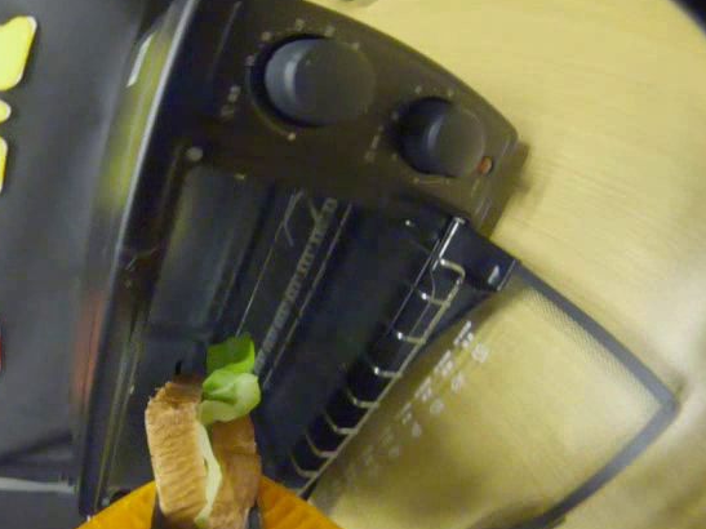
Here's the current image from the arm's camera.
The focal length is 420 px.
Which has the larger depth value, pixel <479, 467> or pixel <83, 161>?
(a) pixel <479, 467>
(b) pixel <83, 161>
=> (b)
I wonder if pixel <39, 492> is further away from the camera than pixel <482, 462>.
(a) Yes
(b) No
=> (a)
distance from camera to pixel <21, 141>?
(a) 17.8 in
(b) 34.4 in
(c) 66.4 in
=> (a)
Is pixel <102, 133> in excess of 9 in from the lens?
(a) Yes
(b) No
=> (a)
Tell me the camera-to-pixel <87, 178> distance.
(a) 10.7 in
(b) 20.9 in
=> (b)
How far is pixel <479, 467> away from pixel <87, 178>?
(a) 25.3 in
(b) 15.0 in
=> (a)
